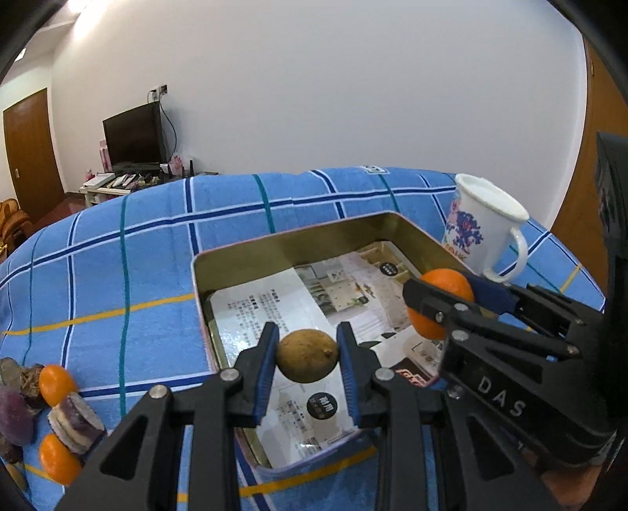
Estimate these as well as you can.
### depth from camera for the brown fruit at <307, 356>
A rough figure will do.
10 centimetres

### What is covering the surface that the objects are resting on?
A blue striped and checked cloth

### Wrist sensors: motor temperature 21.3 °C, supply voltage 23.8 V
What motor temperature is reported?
21.3 °C

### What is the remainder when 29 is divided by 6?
The remainder is 5.

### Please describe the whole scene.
A black gripper reaches over a cloth-covered surface, where a paper-lined tray has an orange fruit inside it. More orange and dark produce-like items lie to the left, and a white mug with a flower design stands behind the tray on the right. In the background there are plain white walls, a dark screen and a brown door.

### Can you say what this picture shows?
A black gripper holds a round brown item above a rectangular tray lined with printed paper.

